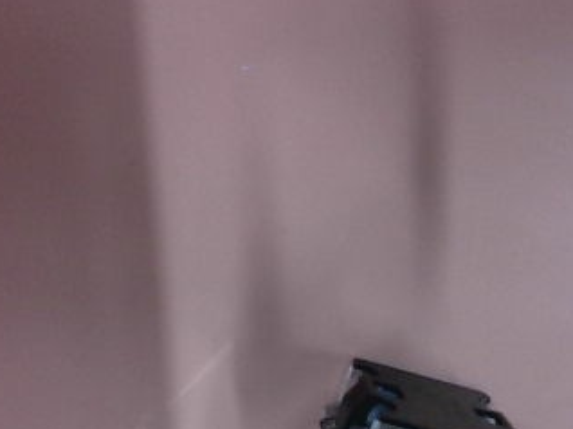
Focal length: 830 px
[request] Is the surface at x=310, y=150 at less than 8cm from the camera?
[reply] No
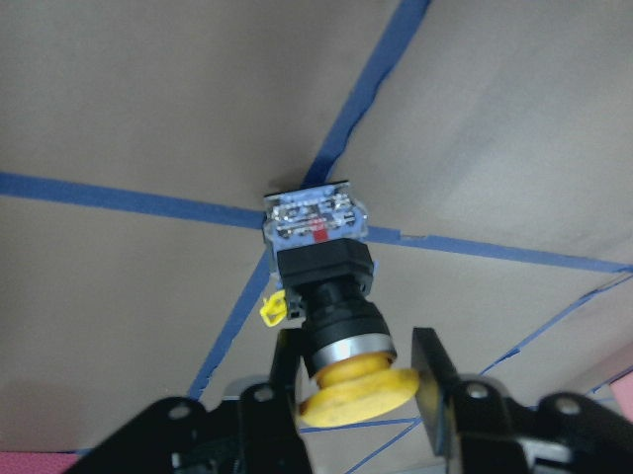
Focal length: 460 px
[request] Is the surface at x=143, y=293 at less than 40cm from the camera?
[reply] Yes
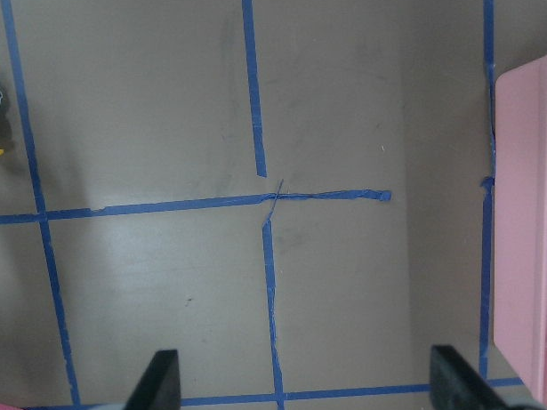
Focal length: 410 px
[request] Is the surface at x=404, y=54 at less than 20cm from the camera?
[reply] No
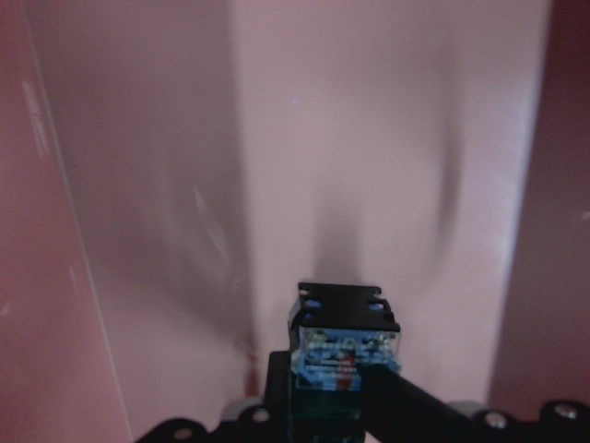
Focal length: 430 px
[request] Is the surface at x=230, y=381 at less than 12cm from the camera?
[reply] No
